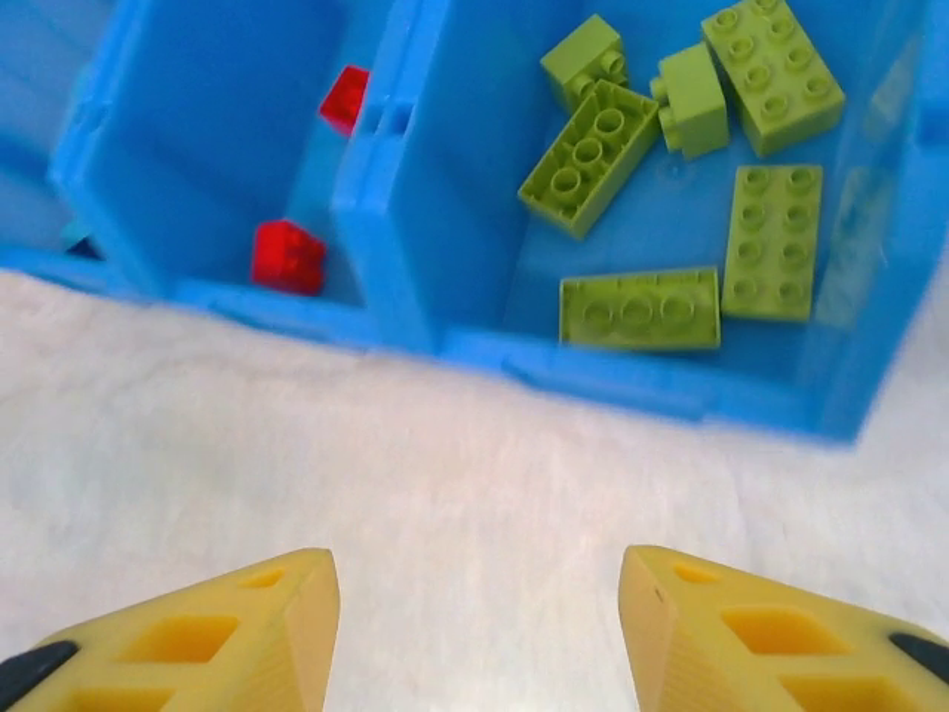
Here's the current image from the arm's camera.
[request] If this image were spun half a turn, would the gripper appear right of the red lego at (288, 255)?
[reply] no
[request] Suppose the lime green lego at (792, 100) stays put and the red lego at (288, 255) is blown toward it. Would the red lego at (288, 255) drift to the right in the photo?
[reply] yes
[request] A puck slides from the small green brick at (776, 208) horizontally toward the left border of the image. Will it go over the image's central vertical line?
[reply] yes
[request] Which way should the small green brick at (776, 208) slide to reach the nearer side edge of the photo, left or right?
[reply] right
